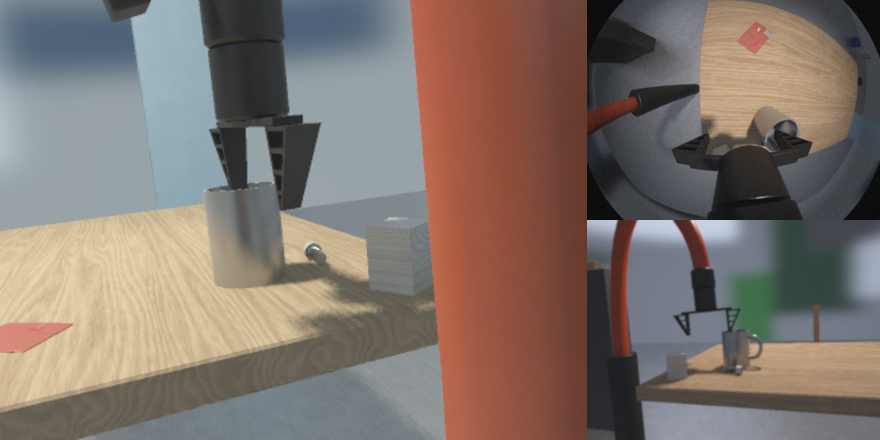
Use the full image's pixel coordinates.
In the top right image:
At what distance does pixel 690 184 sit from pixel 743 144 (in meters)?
1.69

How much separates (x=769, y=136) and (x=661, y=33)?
131.3cm

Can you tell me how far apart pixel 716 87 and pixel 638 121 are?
1.42m

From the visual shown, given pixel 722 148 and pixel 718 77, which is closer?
pixel 718 77

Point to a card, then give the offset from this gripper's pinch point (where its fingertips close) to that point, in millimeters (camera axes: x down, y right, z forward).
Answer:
(755,37), offset (-215, 37, 27)

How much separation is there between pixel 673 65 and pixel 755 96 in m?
0.89

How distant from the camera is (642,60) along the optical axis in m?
0.66

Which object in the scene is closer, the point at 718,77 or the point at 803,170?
the point at 718,77

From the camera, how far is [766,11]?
0.509 ft

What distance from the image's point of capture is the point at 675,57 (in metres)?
0.70

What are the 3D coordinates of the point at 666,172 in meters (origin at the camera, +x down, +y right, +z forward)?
(1.053, -1.123, 1.110)

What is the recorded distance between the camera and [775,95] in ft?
0.72

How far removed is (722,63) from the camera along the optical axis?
0.20m

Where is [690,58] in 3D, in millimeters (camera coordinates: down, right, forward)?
(-460, -387, 718)

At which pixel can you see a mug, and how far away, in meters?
(770, 119), 0.160 meters

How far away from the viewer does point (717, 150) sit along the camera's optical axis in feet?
0.78

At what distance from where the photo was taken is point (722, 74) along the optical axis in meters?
0.20

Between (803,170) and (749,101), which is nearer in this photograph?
(749,101)

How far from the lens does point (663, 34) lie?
2.001ft
